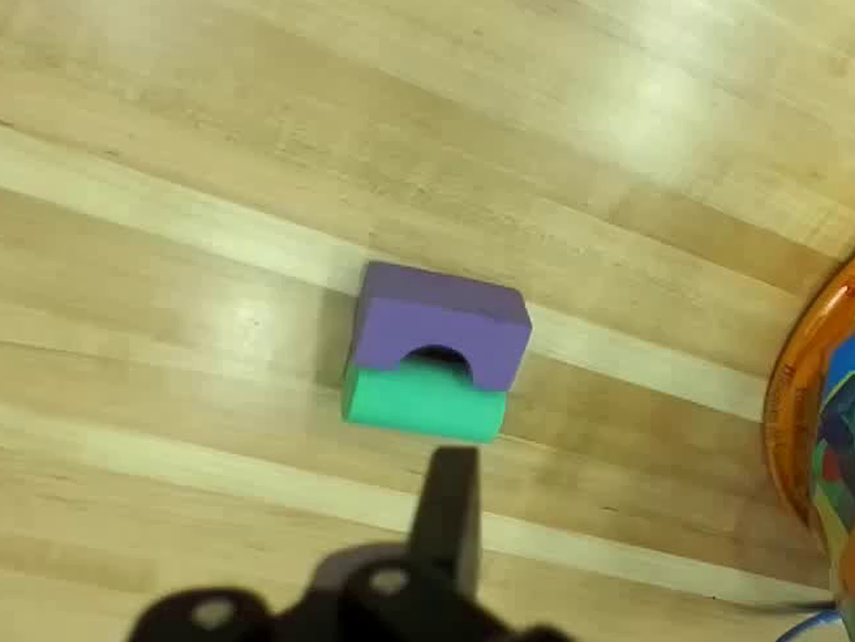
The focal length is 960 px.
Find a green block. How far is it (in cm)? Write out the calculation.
Pixel: (419, 398)
Opposite edges: (346, 383), (504, 410)
Apparent size = sqrt((504 - 346)**2 + (410 - 383)**2) = 160 px
Actual size ~ 7.5 cm
Depth = focal length * actual size / apparent size = 960 * 7.5 / 160 = 45.0 cm
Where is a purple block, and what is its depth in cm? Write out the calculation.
Pixel: (425, 311)
Opposite edges: (356, 312), (526, 342)
Apparent size = sqrt((526 - 356)**2 + (342 - 312)**2) = 173 px
Actual size ~ 7.8 cm
Depth = focal length * actual size / apparent size = 960 * 7.8 / 173 = 43.3 cm
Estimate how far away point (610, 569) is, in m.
0.585
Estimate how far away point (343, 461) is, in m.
0.497
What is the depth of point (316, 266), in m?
0.437
